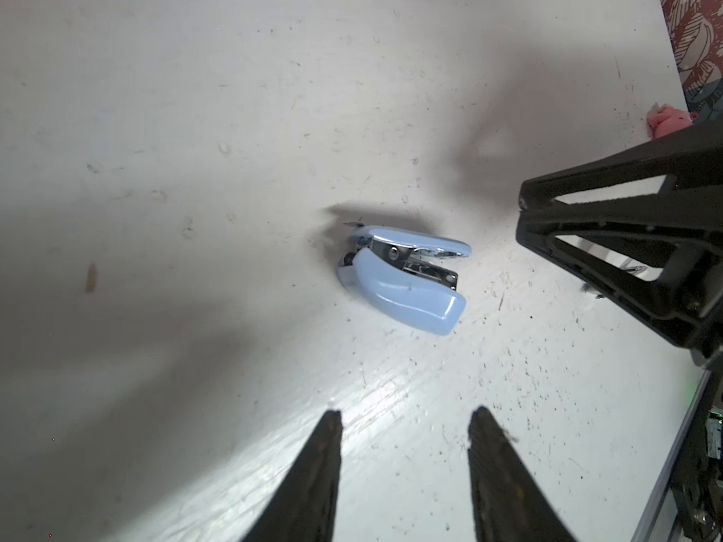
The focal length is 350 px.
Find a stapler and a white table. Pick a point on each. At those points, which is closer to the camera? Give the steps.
Stapler: pixel (403, 281), depth ≈ 14.0 cm
White table: pixel (128, 86), depth ≈ 11.5 cm
Compare the depths: 11.5 < 14.0
Closer: white table
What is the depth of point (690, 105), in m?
0.55
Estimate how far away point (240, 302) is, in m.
0.13
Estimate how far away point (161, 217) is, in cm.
11.6
